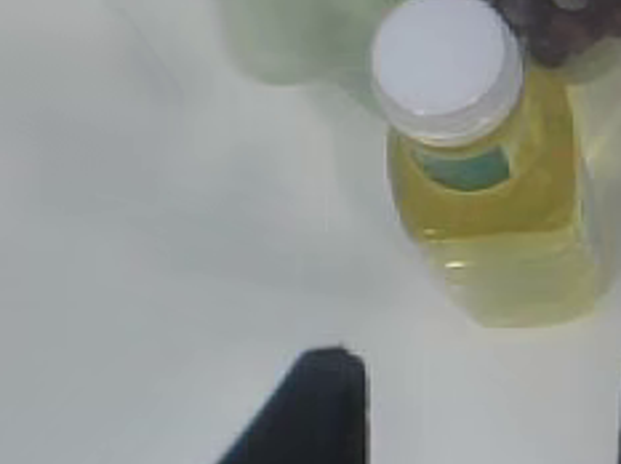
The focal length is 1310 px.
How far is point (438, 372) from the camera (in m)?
0.527
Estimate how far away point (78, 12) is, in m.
0.624
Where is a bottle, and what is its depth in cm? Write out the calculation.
Pixel: (486, 169)
Opposite edges: (389, 177), (578, 139)
Size in pixels = sqrt((578 - 389)**2 + (177 - 139)**2) = 193 px
Physical size ~ 6.1 cm
Distance from the camera = focal length * physical size / size in pixels = 1310 * 6.1 / 193 = 41.4 cm
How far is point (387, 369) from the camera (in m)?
0.531
